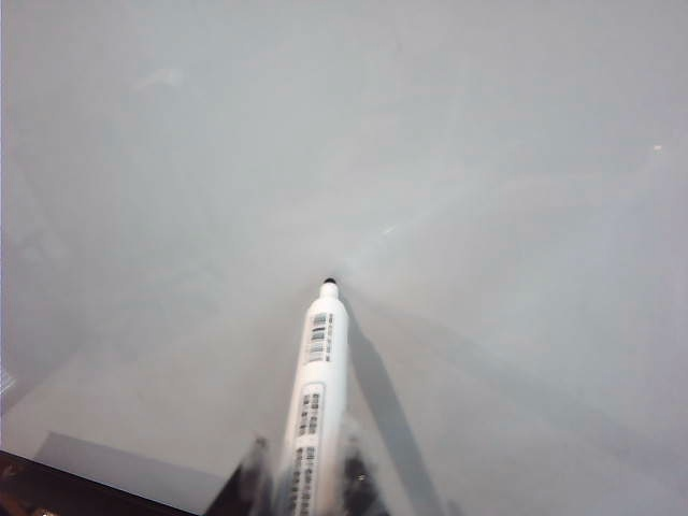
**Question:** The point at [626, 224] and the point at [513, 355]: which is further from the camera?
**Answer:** The point at [513, 355] is deeper.

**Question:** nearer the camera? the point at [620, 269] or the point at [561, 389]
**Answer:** The point at [620, 269].

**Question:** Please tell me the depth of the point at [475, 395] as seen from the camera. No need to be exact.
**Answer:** 18cm.

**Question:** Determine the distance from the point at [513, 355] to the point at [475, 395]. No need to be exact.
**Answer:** Roughly 2cm in a straight line.

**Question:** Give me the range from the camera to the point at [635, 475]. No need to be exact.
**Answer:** The depth is 17cm.

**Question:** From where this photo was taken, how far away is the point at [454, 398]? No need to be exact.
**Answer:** About 18cm from the camera.

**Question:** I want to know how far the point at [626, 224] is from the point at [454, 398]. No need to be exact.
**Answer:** My estimate is 9cm.

